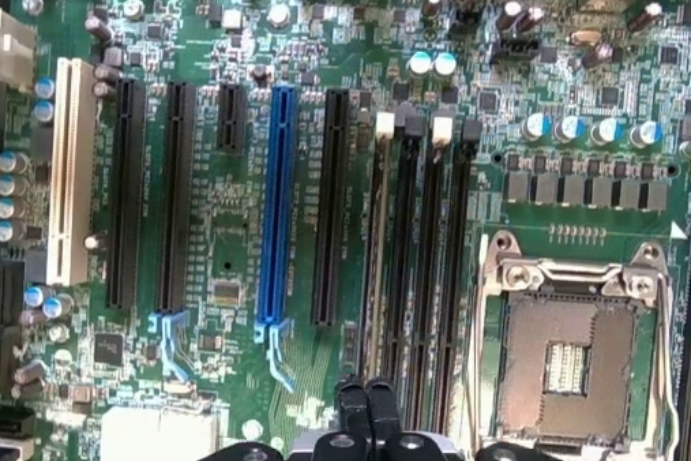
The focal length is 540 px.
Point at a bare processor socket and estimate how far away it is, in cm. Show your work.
Pixel: (569, 356)
Edges: (472, 346), (670, 361)
Span in pixels = sqrt((670 - 472)^2 + (361 - 346)^2) = 199 px
Actual span: about 7.6 cm
Depth = focal length * actual span / span in pixels = 540 * 7.6 / 199 = 20.6 cm
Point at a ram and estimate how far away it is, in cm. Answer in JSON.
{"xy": [376, 228], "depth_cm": 20.9}
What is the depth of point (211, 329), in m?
0.218
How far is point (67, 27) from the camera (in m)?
0.215
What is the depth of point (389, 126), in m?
0.192
